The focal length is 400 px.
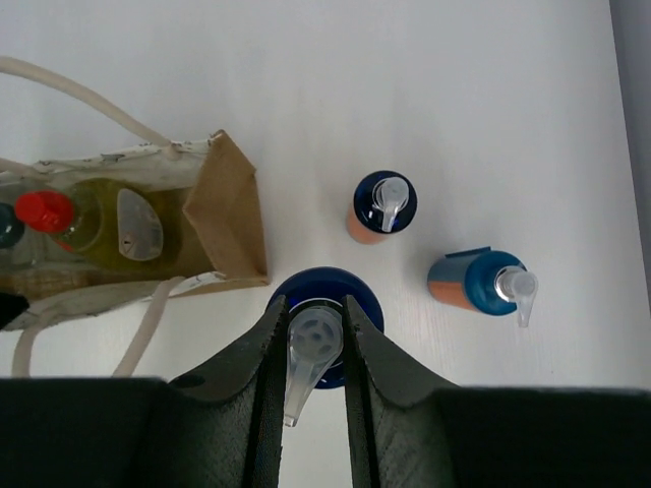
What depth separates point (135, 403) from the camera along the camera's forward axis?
0.113 feet

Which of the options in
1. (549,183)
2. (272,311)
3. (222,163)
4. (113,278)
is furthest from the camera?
(549,183)

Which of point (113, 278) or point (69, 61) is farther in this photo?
point (69, 61)

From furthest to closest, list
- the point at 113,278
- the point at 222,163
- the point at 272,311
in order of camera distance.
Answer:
the point at 113,278
the point at 222,163
the point at 272,311

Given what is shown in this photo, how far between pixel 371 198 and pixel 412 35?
28.9 cm

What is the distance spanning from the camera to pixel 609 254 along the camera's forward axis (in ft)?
1.56

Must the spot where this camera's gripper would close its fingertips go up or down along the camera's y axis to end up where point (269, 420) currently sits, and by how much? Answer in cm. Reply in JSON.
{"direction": "down", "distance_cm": 1.9}

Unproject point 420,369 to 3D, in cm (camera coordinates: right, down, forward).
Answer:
(2.0, 2.5, 8.3)

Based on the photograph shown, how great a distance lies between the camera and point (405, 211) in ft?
1.09

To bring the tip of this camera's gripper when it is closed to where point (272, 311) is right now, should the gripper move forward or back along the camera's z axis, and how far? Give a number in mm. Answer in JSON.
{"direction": "back", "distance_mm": 24}

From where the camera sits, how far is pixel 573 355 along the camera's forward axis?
46.6 centimetres

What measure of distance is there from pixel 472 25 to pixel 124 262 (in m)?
0.49

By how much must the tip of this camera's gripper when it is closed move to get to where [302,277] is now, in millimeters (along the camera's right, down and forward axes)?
(-6, -7, 26)

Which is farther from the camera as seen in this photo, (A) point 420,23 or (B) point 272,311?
(A) point 420,23

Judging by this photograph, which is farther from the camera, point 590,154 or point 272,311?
point 590,154

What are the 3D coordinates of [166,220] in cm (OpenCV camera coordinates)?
(-18.9, -3.2, 47.2)

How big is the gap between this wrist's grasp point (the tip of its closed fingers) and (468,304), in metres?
0.24

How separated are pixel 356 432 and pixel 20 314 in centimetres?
35.9

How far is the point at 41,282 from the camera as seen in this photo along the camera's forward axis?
1.213ft

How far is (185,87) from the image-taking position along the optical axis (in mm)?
489

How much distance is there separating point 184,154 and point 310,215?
0.18 m

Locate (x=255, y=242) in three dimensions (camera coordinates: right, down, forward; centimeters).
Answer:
(-8.0, -0.6, 45.9)

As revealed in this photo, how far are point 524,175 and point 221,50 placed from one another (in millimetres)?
404

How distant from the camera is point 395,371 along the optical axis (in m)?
0.08

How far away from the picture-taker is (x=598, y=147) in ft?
1.59

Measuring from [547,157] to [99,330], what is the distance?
579 millimetres

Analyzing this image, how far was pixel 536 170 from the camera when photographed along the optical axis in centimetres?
48.2
